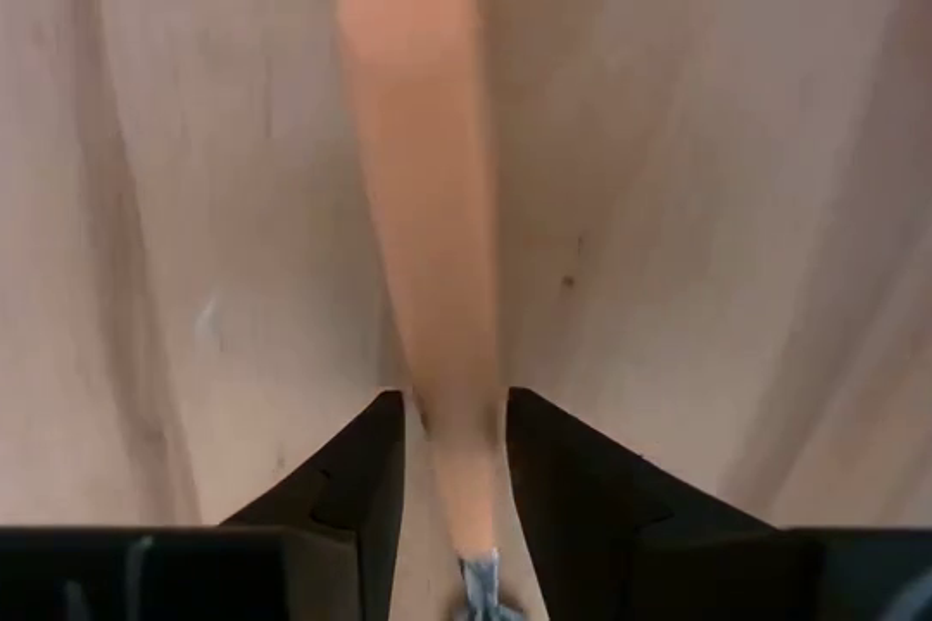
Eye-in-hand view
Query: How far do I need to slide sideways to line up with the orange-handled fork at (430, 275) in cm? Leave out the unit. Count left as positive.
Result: 0.6
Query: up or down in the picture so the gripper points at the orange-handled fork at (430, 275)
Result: up
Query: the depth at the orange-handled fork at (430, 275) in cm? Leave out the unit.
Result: 10.1
